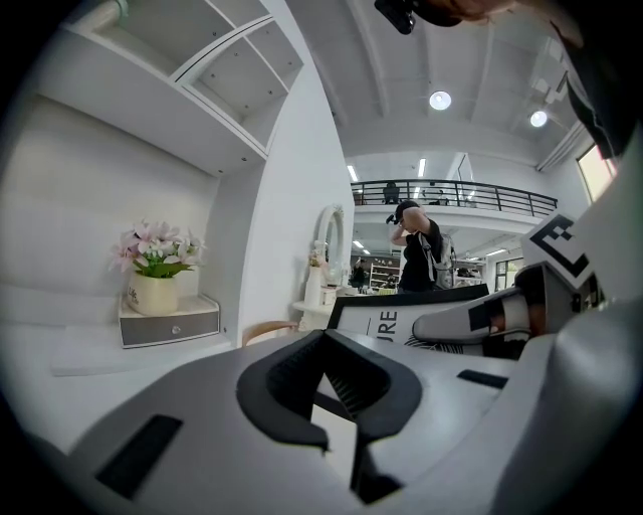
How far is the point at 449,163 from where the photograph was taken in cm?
350.0

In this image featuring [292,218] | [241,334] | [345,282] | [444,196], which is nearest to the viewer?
[241,334]

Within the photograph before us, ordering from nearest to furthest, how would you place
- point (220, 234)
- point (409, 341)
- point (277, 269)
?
point (409, 341), point (220, 234), point (277, 269)

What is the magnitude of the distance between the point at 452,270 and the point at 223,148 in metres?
1.20

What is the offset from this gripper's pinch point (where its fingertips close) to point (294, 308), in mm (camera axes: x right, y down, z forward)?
(-173, 277, 811)

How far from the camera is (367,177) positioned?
488.5 cm

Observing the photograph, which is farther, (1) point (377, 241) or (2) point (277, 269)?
(1) point (377, 241)

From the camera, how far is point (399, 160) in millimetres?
4015

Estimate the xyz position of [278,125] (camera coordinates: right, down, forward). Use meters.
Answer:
(-0.127, -0.392, 0.363)

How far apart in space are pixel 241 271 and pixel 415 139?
527.4 centimetres

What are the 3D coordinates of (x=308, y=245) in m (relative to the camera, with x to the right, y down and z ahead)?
(-0.084, -0.070, 1.049)

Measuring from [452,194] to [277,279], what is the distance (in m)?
4.61

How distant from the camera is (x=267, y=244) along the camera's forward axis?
697 mm

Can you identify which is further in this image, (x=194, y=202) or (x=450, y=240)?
(x=450, y=240)

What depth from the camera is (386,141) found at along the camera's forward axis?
3.61 meters

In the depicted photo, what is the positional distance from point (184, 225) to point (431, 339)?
611 mm

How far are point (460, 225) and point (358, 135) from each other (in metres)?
3.67

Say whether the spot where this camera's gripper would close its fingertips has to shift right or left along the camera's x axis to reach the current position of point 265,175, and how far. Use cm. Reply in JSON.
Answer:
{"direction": "left", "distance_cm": 15.2}

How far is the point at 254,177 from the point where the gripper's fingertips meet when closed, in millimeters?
406

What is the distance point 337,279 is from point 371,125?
14.678ft

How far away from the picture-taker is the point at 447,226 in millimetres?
2940

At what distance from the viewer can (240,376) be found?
0.161 ft

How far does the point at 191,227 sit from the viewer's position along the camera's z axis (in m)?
0.39

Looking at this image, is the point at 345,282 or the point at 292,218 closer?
the point at 292,218

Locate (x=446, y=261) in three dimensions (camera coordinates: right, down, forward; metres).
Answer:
(0.750, 0.030, 0.757)

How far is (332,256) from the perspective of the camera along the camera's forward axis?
60.27 inches

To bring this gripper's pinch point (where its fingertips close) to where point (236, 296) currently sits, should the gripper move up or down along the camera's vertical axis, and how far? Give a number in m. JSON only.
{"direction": "down", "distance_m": 0.042}
